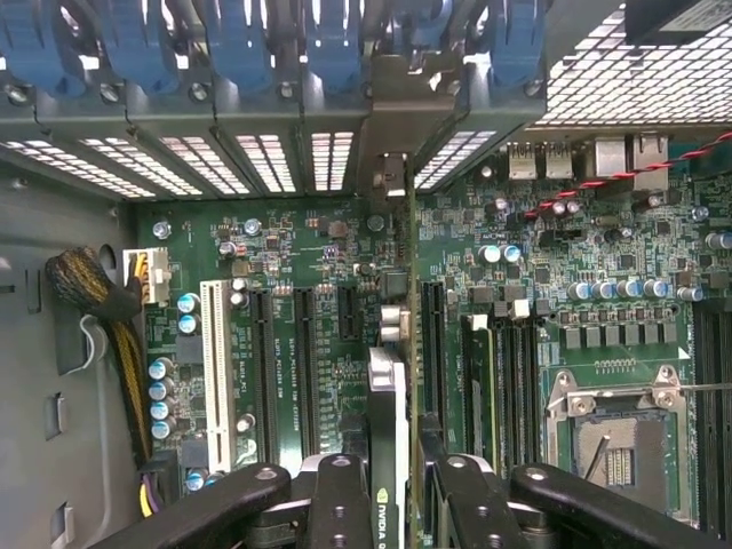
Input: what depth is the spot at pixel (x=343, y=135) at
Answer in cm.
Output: 12.7cm
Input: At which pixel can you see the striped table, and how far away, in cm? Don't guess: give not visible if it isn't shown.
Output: not visible
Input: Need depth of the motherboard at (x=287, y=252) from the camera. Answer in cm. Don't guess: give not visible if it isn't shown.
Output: 21.8cm
